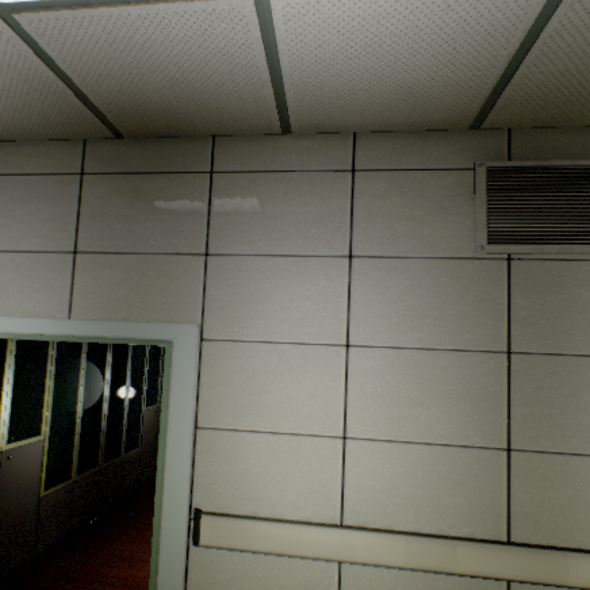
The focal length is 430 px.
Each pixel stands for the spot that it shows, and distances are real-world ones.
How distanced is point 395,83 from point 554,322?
142 centimetres

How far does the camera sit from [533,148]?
2.43 metres

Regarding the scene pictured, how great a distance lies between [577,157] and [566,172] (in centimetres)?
11

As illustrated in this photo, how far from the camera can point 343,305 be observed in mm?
2378

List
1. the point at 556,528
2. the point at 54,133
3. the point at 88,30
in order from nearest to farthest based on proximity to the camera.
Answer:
the point at 88,30
the point at 556,528
the point at 54,133

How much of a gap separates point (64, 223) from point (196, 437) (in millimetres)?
1514

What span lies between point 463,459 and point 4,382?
344cm

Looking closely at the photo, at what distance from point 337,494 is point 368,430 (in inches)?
14.6

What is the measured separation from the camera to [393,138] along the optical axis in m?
2.49

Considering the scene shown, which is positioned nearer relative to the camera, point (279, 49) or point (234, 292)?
point (279, 49)

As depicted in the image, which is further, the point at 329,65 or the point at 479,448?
the point at 479,448

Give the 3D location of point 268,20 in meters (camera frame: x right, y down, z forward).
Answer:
(-0.11, -1.04, 1.71)

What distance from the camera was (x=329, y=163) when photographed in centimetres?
250

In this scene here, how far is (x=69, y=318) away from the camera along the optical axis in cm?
249

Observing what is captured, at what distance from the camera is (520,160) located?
2.42m

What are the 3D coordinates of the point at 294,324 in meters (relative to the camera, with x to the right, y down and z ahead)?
(-0.01, 0.17, 2.38)

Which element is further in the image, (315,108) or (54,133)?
(54,133)

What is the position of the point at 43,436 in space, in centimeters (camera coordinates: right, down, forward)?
(-237, 134, 386)

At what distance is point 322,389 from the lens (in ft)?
7.61

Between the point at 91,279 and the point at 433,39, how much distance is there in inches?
82.6

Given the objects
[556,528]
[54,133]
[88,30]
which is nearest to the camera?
[88,30]

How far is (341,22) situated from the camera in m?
1.70

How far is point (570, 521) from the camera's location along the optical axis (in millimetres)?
2140
